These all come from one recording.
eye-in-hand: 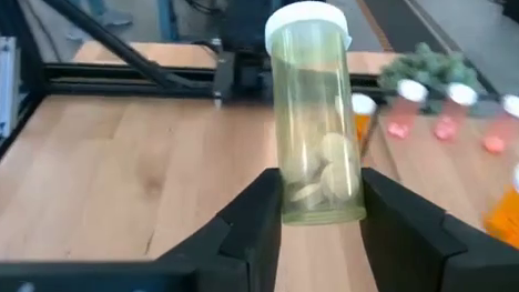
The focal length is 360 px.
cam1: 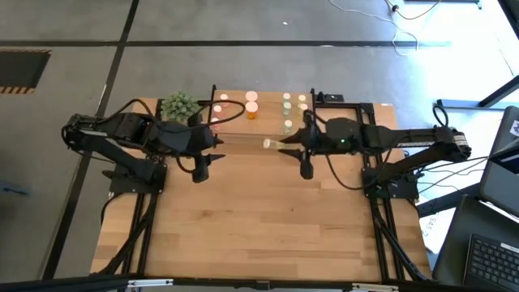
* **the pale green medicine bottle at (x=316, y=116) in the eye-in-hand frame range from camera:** 0.099 metres
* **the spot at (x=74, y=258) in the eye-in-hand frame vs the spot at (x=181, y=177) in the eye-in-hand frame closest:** The spot at (x=74, y=258) in the eye-in-hand frame
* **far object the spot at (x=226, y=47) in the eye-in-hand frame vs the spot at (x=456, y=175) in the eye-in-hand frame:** The spot at (x=226, y=47) in the eye-in-hand frame
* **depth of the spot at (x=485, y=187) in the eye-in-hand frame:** 0.340 metres
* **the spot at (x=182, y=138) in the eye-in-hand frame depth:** 0.585 metres
